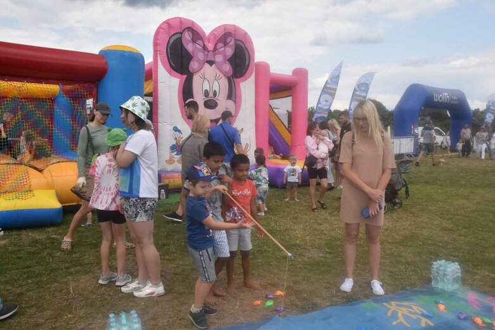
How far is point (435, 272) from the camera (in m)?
3.619
